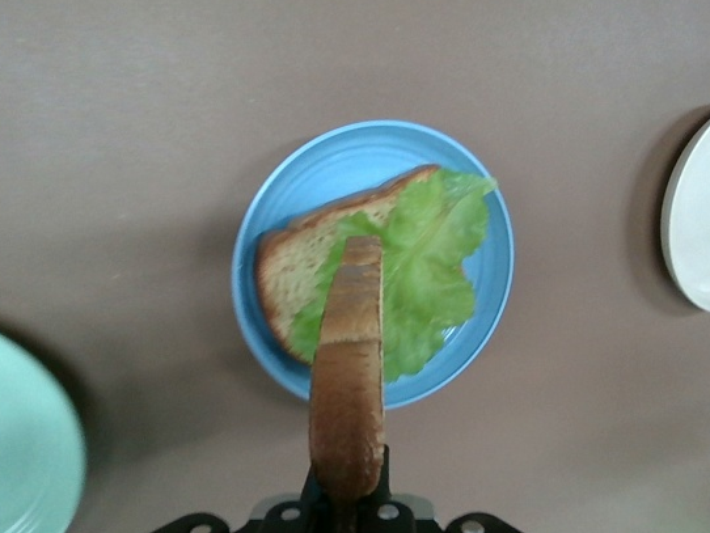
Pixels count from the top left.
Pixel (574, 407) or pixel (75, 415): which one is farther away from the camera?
The more distant is pixel (574, 407).
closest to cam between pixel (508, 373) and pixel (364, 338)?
I'd say pixel (364, 338).
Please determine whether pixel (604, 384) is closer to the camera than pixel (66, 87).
No
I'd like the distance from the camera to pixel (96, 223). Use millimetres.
Roughly 305 millimeters from the viewpoint.
